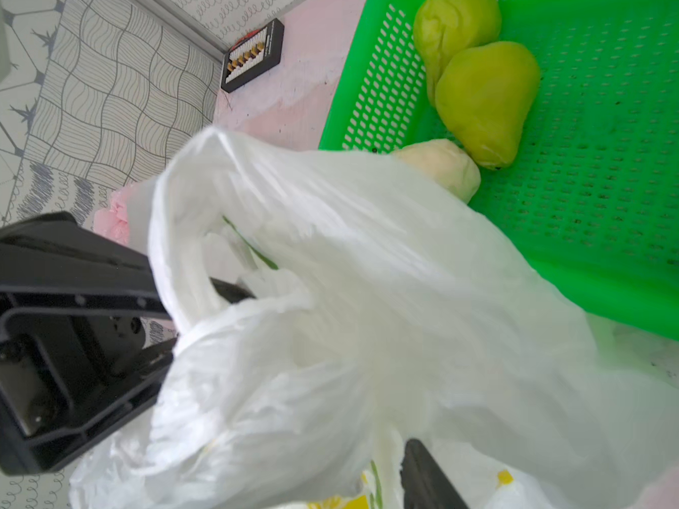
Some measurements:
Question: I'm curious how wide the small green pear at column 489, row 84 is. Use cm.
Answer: 7.0 cm

